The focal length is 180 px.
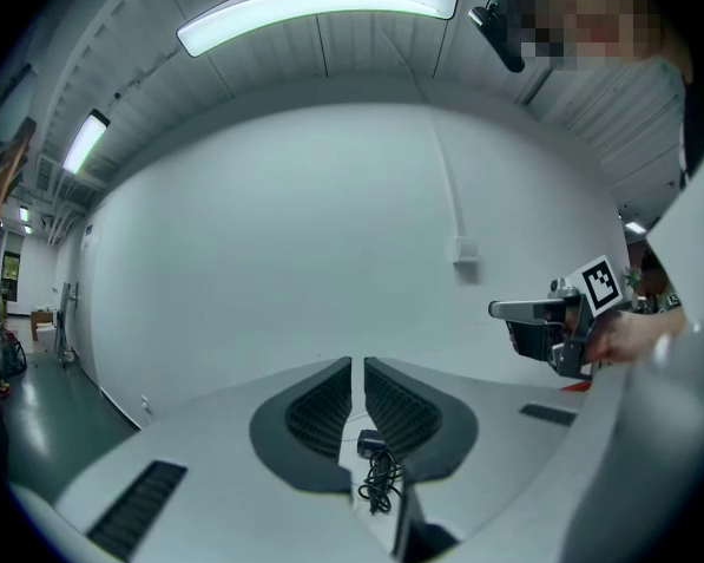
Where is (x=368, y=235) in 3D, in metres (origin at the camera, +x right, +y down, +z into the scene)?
(0.060, -0.166, 0.626)

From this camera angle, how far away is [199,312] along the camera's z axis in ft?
2.094

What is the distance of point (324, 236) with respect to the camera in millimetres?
634

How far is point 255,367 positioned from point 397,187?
90.0 centimetres

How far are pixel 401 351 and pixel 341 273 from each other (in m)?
0.343

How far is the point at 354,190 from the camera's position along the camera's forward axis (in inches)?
25.36

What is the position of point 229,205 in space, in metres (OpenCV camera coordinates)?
(-0.558, -0.339, 0.673)

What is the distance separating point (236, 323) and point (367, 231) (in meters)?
0.620

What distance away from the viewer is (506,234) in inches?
23.55

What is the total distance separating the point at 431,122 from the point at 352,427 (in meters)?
1.349

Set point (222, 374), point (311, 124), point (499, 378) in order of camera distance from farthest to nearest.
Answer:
point (311, 124) → point (222, 374) → point (499, 378)

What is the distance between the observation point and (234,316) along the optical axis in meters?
0.627

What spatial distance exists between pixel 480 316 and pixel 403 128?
2.956ft

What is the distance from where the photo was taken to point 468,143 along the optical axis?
25.31 inches

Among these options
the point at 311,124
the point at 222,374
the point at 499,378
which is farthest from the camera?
the point at 311,124

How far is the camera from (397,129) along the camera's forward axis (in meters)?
0.665

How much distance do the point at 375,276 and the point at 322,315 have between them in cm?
22.9

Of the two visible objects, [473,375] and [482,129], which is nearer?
[473,375]

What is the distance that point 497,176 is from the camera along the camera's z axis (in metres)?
0.622

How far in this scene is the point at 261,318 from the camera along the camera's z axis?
62.1 cm

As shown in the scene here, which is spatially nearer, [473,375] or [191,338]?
[473,375]

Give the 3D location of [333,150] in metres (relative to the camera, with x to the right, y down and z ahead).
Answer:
(-0.083, -0.576, 0.668)

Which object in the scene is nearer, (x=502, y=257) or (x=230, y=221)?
(x=502, y=257)
